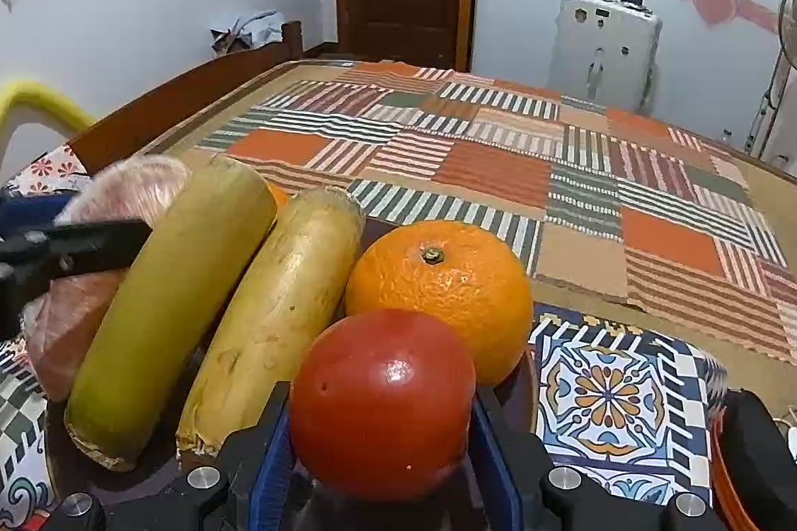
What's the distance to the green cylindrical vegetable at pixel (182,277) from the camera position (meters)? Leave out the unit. 0.128
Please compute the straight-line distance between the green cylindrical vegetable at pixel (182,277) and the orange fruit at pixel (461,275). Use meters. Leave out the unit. 0.087
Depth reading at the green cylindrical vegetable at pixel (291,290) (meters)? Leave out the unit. 0.137
